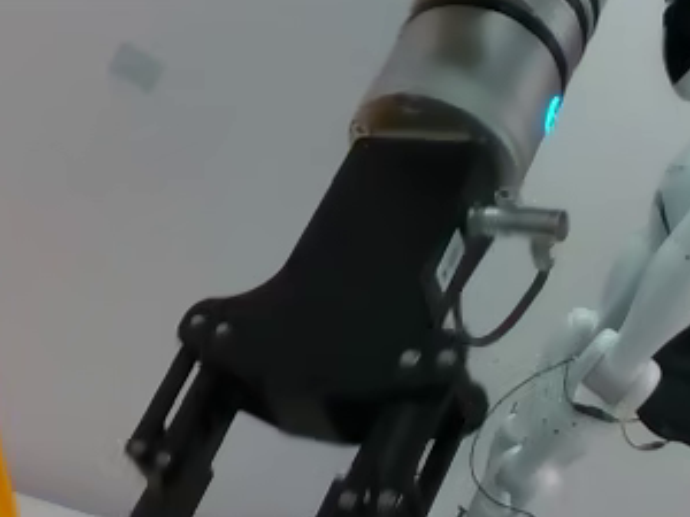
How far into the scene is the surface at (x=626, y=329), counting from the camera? 1.878 m.
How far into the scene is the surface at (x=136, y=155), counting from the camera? 0.841 m.
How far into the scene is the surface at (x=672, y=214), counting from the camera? 1.962 m.
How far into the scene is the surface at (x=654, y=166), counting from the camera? 2.369 m.
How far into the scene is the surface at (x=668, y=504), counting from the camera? 2.391 m.
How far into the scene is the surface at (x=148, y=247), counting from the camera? 0.844 m.
